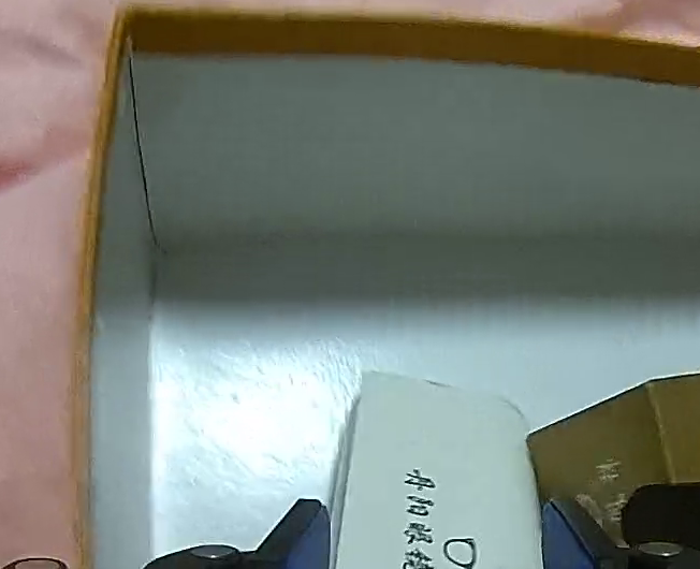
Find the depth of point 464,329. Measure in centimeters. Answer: 28.2 cm.
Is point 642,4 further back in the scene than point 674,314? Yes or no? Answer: Yes.
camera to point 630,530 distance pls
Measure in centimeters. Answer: 17.9 cm.
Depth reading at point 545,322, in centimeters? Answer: 28.8 cm.
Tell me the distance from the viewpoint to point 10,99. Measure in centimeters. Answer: 25.7 cm.
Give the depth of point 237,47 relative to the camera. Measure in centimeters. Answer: 19.8 cm.
